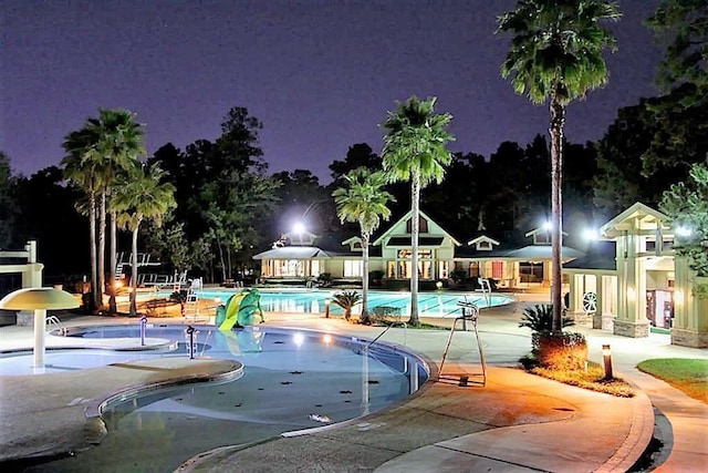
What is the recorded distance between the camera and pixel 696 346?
1759 cm

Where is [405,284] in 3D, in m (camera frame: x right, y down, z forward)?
(3.52, 3.26, 44.22)

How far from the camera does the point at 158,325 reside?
24203 mm

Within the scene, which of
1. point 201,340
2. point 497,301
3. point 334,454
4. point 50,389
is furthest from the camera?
point 497,301

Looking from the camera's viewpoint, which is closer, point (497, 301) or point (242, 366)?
point (242, 366)

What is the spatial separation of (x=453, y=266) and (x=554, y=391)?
35889mm

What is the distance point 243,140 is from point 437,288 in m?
23.5

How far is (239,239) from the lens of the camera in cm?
5047

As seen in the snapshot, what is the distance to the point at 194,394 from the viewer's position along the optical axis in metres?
13.3

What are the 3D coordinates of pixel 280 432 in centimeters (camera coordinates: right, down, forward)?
(-120, 320, 1057)

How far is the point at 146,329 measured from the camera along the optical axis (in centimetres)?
2395

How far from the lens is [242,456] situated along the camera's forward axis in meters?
8.17

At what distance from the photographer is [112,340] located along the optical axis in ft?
65.9

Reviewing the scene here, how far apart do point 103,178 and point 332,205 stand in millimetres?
38500

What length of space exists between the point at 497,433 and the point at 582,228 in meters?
42.6

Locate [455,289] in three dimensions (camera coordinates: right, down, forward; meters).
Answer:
(6.63, 3.48, 42.31)

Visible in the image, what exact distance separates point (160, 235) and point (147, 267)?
4158 mm

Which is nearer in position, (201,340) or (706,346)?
(706,346)

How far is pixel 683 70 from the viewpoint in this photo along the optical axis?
2205cm

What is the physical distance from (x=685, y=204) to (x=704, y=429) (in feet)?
21.3

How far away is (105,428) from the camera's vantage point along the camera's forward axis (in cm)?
1043

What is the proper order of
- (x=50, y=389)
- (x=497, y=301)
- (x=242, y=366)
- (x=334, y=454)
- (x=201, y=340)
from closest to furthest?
(x=334, y=454) → (x=50, y=389) → (x=242, y=366) → (x=201, y=340) → (x=497, y=301)

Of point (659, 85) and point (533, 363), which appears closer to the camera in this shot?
point (533, 363)
